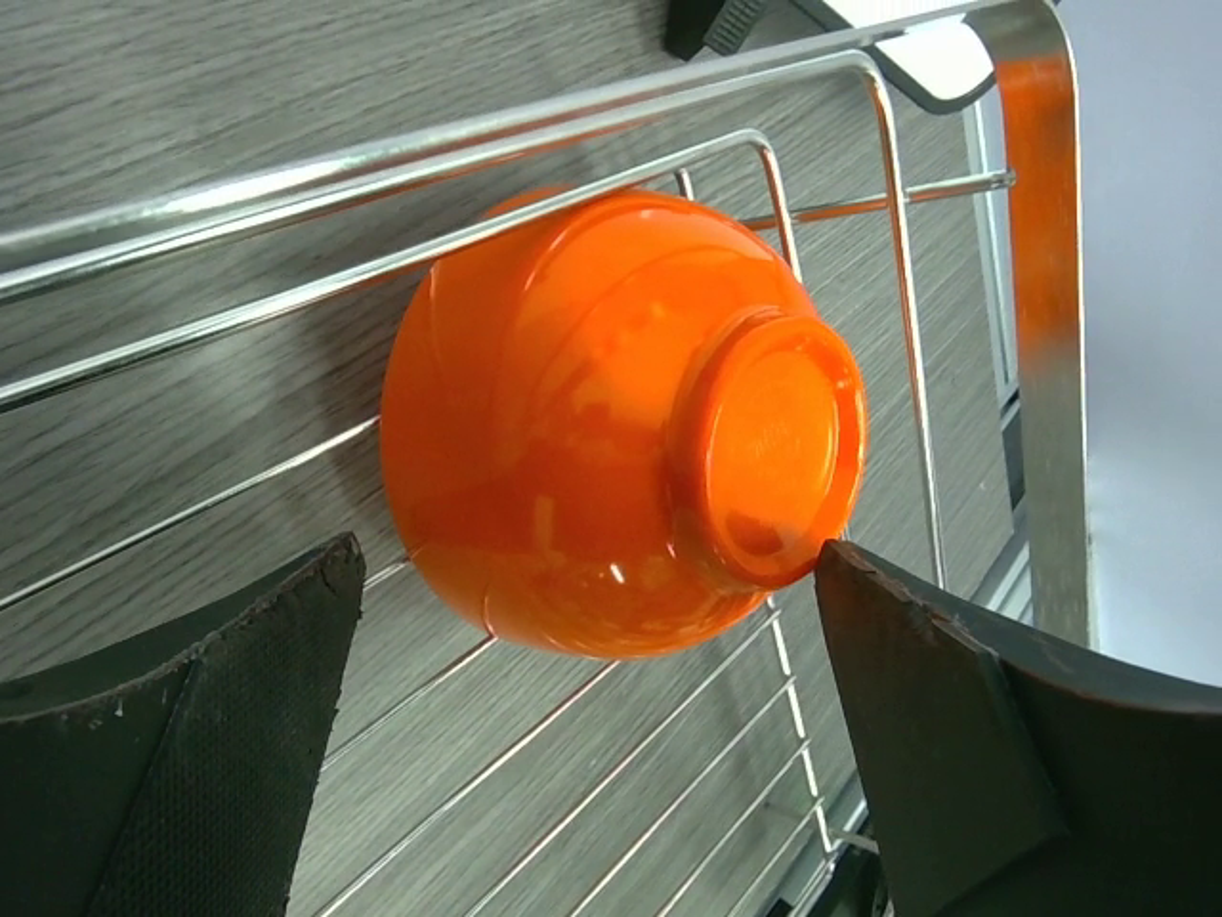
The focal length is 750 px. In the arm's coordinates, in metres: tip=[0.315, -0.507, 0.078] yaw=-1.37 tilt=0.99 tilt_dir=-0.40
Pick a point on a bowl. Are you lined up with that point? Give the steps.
Bowl: at (611, 430)
Where the gripper would land if it went straight down: (595, 554)
Error right in the image ≈ -0.013 m, ignoring height (the point only appears right of the landing spot because of the viewpoint)
Error up in the image ≈ 0.026 m
Image right, in the arm's axes = (cos(yaw), sin(yaw)) = (cos(-1.37), sin(-1.37)) = (0.199, -0.980)
Image up, in the arm's axes = (-sin(yaw), cos(yaw)) = (0.980, 0.199)
Move = error right × image right + error up × image up = -0.013 × (0.199, -0.980) + 0.026 × (0.980, 0.199) = (0.023, 0.018) m
New position = tip + move = (0.315, -0.507) + (0.023, 0.018) = (0.338, -0.489) m
Length of the move = √(0.023² + 0.018²) = 0.029 m
Lined up (within 0.02 m)? 0.029 ≥ 0.02, so no
